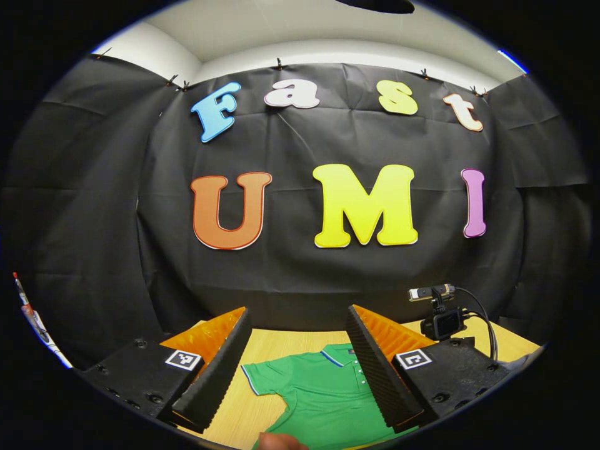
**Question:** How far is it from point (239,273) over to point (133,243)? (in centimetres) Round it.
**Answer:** Approx. 45cm

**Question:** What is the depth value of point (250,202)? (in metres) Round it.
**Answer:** Approx. 0.62m

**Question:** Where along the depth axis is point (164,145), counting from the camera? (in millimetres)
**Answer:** Approx. 651mm

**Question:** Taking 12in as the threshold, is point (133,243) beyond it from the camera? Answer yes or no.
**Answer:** Yes

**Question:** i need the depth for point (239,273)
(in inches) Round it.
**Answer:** Approx. 23in

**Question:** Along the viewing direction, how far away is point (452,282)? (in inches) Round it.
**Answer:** Approx. 21in

